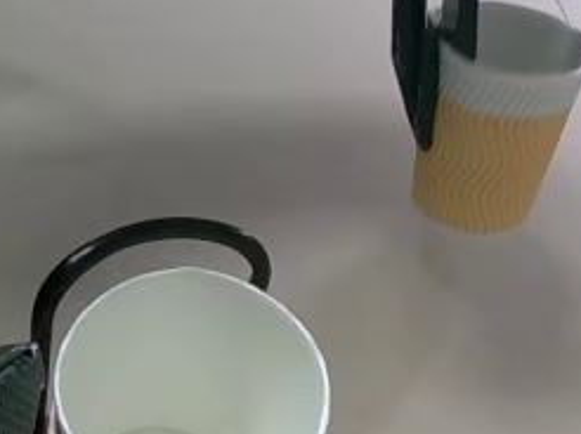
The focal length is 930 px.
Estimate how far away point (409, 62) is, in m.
0.387
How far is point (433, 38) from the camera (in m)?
0.379
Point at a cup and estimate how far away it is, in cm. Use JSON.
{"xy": [508, 95], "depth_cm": 37.3}
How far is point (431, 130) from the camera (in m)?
0.405
